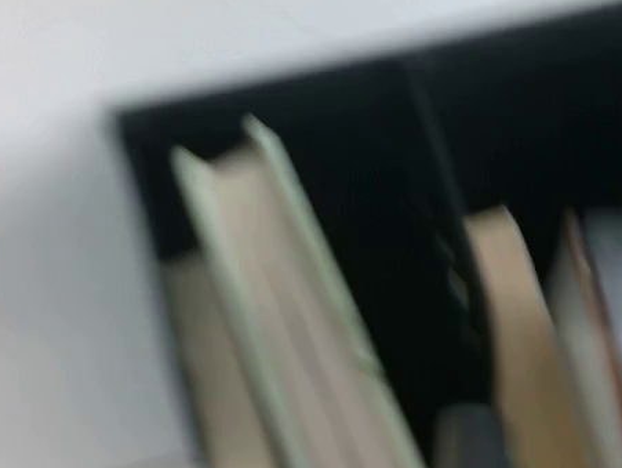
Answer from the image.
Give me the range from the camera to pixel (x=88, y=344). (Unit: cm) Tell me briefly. About 38.1 cm from the camera.
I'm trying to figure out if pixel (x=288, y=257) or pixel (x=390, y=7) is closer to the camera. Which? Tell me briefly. The closer one is pixel (x=288, y=257).
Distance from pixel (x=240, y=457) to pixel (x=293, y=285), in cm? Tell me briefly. Roughly 4.2 cm in a straight line.
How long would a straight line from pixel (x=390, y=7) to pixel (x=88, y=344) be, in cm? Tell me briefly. Straight line: 25.7 cm.
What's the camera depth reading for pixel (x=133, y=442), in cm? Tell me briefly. Its depth is about 44.2 cm.
